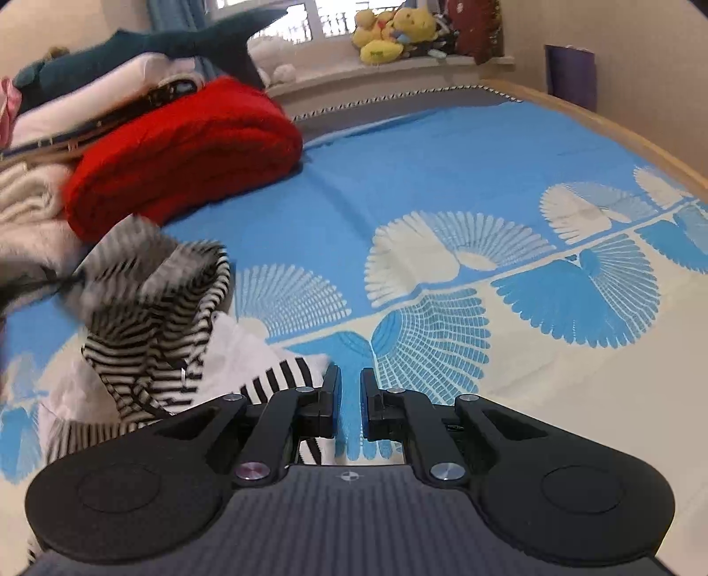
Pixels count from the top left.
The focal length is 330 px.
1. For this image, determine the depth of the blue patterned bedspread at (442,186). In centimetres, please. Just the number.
53.9
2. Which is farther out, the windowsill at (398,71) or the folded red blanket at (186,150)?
windowsill
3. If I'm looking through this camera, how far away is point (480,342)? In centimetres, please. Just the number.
31.5
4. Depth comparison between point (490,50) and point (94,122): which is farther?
point (490,50)
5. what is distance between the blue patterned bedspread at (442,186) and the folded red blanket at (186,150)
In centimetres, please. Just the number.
49.5
